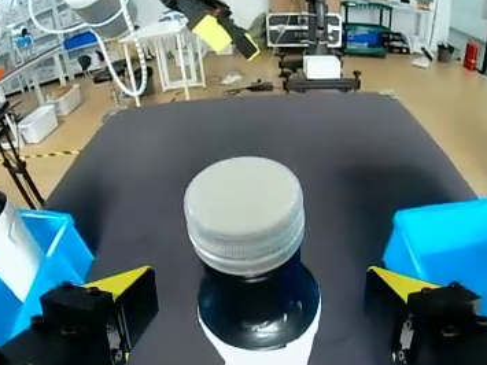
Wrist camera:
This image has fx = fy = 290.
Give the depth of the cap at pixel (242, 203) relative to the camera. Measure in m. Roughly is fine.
~0.09 metres
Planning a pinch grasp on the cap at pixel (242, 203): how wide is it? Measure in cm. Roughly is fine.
~4 centimetres
